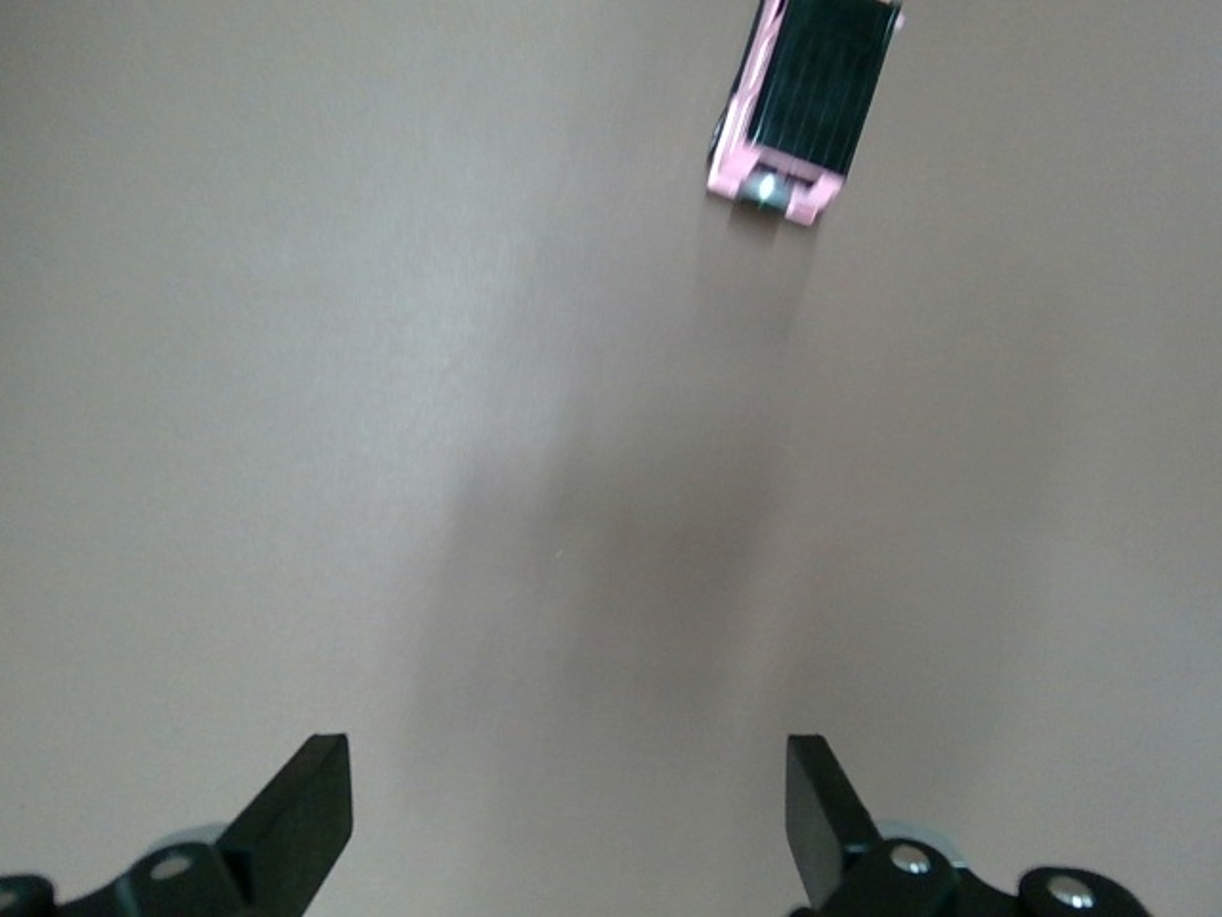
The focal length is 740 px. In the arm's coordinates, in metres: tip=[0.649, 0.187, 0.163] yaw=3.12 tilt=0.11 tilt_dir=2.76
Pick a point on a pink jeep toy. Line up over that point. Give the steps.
Pink jeep toy: pixel (802, 107)
Going straight down, the gripper lands at: (556, 562)
Gap right in the picture: about 0.085 m
Gap up in the picture: about 0.169 m
Picture right, in the arm's axes = (cos(yaw), sin(yaw)) = (cos(3.12), sin(3.12)) = (-1.000, 0.022)
Picture up, in the arm's axes = (-sin(yaw), cos(yaw)) = (-0.022, -1.000)
Move = gap right * picture right + gap up * picture up = 0.085 * (-1.000, 0.022) + 0.169 * (-0.022, -1.000) = (-0.089, -0.167) m
Goal = tip + move = (0.649, 0.187) + (-0.089, -0.167) = (0.560, 0.020) m
Length of the move = sqrt((-0.089)^2 + (-0.167)^2) = 0.189 m
Lined up before the move (within 0.02 m)? 0.189 >= 0.02, so no
